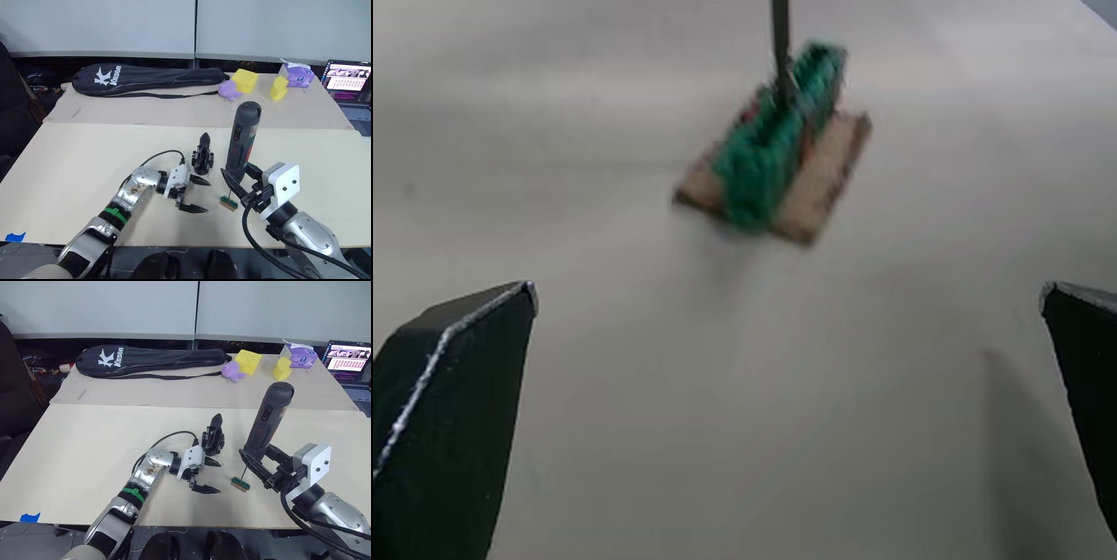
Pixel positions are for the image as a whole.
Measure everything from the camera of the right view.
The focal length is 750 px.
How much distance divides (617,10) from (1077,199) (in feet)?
0.424

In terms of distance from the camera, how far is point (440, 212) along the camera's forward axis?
0.143 metres

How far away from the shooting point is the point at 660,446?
0.354ft

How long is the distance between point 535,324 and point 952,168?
9.2 cm

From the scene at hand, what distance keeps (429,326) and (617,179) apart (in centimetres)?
8.3

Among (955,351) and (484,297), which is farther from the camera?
(955,351)

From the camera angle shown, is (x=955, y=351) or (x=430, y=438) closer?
(x=430, y=438)

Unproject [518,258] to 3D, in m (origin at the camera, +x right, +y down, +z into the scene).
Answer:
(-0.041, -0.004, 0.136)

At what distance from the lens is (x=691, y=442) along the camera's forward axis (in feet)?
0.356

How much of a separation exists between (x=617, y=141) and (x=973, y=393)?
0.091 m

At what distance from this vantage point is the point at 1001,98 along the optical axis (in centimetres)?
18.2

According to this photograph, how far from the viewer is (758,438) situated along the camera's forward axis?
4.31 inches

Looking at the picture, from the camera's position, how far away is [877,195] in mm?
154

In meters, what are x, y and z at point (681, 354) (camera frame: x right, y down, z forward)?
(-0.010, 0.012, 0.121)

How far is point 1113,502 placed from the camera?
8.4 cm

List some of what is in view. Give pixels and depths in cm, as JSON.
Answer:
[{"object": "green block", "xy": [775, 161], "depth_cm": 12.8}]

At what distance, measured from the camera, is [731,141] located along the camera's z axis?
0.434 feet

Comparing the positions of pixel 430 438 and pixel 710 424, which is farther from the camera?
pixel 710 424
